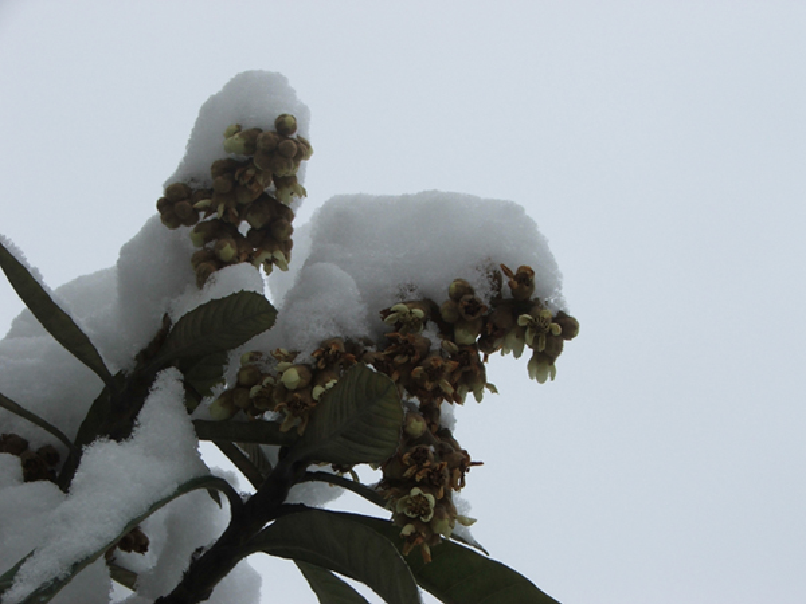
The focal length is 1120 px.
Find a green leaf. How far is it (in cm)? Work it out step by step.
Location: (218, 326)
Endpoints: (153, 361), (270, 304)
Apparent size = √((270 − 153)² + (361 − 304)²) = 130 px
Actual size ≈ 4.8 cm
Distance from the camera = focal length × actual size ÷ apparent size = 1120 × 4.8 ÷ 130 = 41.4 cm
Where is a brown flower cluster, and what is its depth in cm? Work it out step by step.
Location: (418, 383)
Endpoints: (219, 418), (574, 318)
Apparent size = √((574 − 219)² + (418 − 318)²) = 369 px
Actual size ≈ 12.8 cm
Distance from the camera = focal length × actual size ÷ apparent size = 1120 × 12.8 ÷ 369 = 38.9 cm
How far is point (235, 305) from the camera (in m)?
0.405
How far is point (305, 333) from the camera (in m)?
0.402
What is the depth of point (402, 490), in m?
0.367
